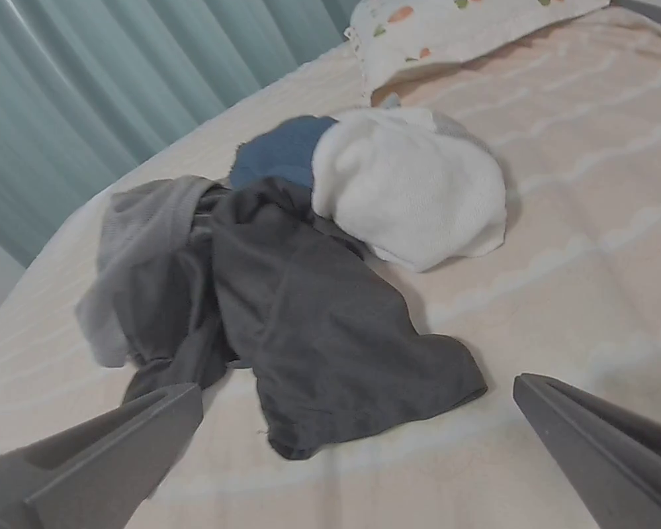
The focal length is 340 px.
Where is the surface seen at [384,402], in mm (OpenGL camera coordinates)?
(30, -81, -194)

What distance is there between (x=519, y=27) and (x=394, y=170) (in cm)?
38.4

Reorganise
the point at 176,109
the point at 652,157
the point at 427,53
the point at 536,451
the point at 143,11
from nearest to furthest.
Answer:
the point at 536,451, the point at 652,157, the point at 427,53, the point at 143,11, the point at 176,109

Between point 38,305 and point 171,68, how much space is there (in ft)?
3.541

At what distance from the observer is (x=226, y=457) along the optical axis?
23.8 cm

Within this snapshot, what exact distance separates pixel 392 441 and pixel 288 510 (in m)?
0.079

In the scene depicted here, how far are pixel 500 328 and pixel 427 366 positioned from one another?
2.06 inches

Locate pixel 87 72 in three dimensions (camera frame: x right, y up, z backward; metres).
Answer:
(-1.142, 0.838, -1.229)

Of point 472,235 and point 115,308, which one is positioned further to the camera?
point 115,308

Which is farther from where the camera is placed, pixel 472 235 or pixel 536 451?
pixel 472 235

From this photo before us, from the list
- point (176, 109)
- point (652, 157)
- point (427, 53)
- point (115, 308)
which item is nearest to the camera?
point (652, 157)

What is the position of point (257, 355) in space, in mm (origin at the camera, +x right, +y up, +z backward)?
(-54, -67, -250)

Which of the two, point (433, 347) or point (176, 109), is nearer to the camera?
point (433, 347)

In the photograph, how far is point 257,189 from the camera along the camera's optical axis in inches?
10.74

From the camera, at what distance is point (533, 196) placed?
24.2cm

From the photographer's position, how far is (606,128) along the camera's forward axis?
238 mm

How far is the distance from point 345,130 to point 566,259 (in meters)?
0.177

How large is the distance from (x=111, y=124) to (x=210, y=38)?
0.680 metres

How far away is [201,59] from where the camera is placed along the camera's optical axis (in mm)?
1236

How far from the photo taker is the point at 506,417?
165mm

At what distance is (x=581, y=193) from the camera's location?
0.719ft

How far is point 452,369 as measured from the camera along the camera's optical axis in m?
0.186

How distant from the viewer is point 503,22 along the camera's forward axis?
0.381 m
